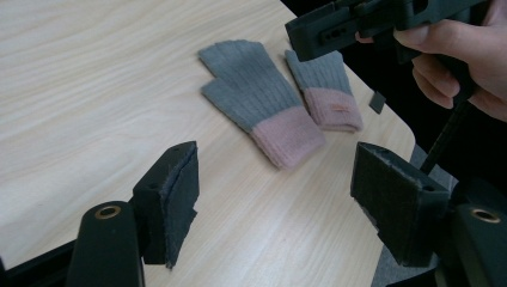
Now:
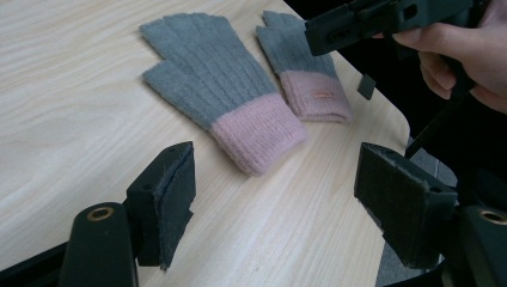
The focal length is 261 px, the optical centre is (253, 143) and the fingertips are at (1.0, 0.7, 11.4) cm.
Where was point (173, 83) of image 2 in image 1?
[223, 95]
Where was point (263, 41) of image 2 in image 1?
[291, 62]
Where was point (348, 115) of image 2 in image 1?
[360, 126]
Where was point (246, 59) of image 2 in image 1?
[278, 77]
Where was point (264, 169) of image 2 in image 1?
[292, 164]
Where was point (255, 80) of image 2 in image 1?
[284, 95]
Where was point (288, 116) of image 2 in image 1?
[310, 124]
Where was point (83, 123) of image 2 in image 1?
[161, 123]
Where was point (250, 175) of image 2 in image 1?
[281, 168]
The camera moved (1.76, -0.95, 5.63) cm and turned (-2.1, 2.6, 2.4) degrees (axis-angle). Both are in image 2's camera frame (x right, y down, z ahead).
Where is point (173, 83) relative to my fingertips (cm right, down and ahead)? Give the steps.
Match in image 1: (223, 95)
Lens distortion: small
Without the rotation = (223, 95) rotated by (2.1, -2.6, -2.4) degrees = (208, 86)
Shift in x = 208 − 173 = 35 px
Pixels from centre = 208 − 253 = -45 px
Depth = (focal length × move right − pixels from centre × move ahead) / shift = (261 × 1.76 − (-45) × 5.63) / 35 = (459.36 − (-253.35)) / 35 = 712.71 / 35 = 20.4 cm
Right of the camera = (x − centre x) × depth / focal length = (173 − 253) × 20.4 / 261 = -6.3 cm
Down from the camera = (y − centre y) × depth / focal length = (83 − 143) × 20.4 / 261 = -4.7 cm
From the fingertips = (right, down, depth) − fingertips = (-6.3, -4.7, 20.4) − (1.0, 0.7, 11.4) = (-7.3, -5.4, 9.0) cm
Is that point where the fingertips would close? no
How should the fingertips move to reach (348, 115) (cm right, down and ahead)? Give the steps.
Match in image 1: (360, 126)
Lens distortion: small
Without the rotation = (360, 126) rotated by (2.1, -2.6, -2.4) degrees = (346, 113)
Shift in x = 346 − 348 = -2 px, too small to triangulate
Estimated depth ≈ 27.5 cm
Right of the camera = (x − centre x) × depth / focal length = (348 − 253) × 27.5 / 261 = 10.0 cm
Down from the camera = (y − centre y) × depth / focal length = (115 − 143) × 27.5 / 261 = -3.0 cm
From the fingertips = (right, down, depth) − fingertips = (10.0, -3.0, 27.5) − (1.0, 0.7, 11.4) = (9.0, -3.7, 16.1) cm
Is that point where the fingertips would close? no
